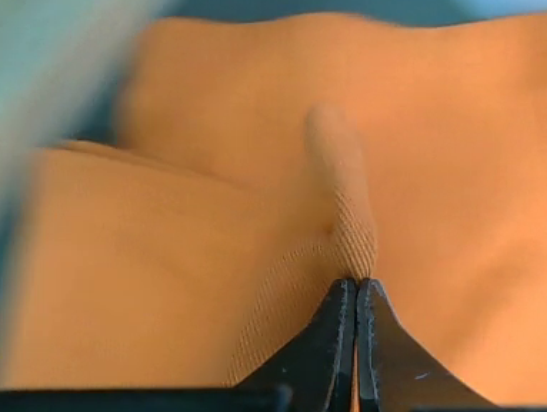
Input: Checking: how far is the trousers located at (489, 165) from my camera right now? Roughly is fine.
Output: Roughly 26 cm.
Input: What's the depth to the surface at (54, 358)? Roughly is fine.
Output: Roughly 21 cm.
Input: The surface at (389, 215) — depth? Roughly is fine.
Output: Roughly 24 cm.
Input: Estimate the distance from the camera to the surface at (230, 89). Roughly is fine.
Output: Roughly 25 cm.
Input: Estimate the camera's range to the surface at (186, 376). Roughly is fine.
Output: Roughly 21 cm.
